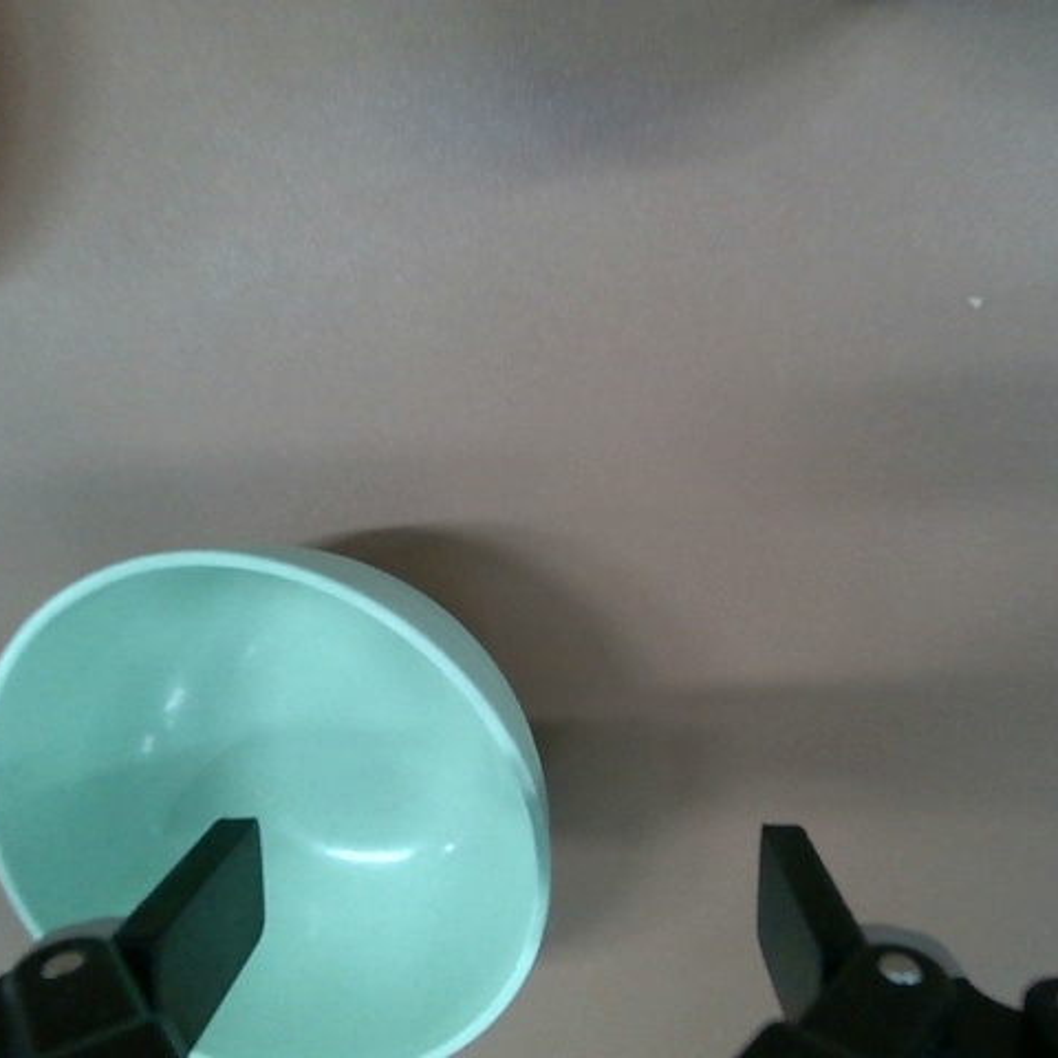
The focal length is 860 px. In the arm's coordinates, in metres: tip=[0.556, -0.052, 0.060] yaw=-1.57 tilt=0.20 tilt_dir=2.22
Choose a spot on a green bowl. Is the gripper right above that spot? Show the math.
Green bowl: pixel (287, 688)
Spot straight below the gripper: (528, 815)
Error right in the picture ≈ -0.078 m
Error up in the picture ≈ 0.000 m
Picture right, in the arm's axes = (cos(yaw), sin(yaw)) = (cos(-1.57), sin(-1.57)) = (0.001, -1.000)
Picture up, in the arm's axes = (-sin(yaw), cos(yaw)) = (1.000, 0.001)
Move = error right × picture right + error up × picture up = -0.078 × (0.001, -1.000) + 0.000 × (1.000, 0.001) = (0.000, 0.078) m
New position = tip + move = (0.556, -0.052) + (0.000, 0.078) = (0.556, 0.026) m
Distance to move = √(0.000² + 0.078²) = 0.078 m
Lined up (within 0.02 m)? 0.078 ≥ 0.02, so no
